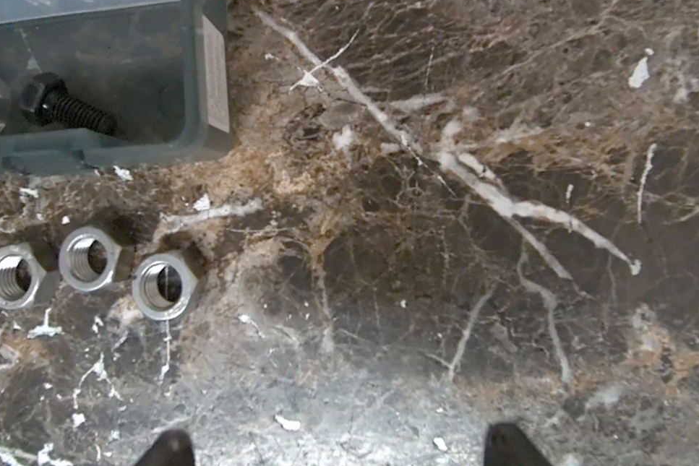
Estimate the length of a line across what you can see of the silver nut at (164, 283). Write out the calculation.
Physical size: about 2.5 cm
Endpoints: (150, 318), (177, 251)
Apparent size = sqrt((177 - 150)^2 + (318 - 251)^2) = 72 px
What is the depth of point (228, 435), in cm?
18.9
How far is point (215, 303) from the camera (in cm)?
19.3
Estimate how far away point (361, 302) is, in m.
0.187
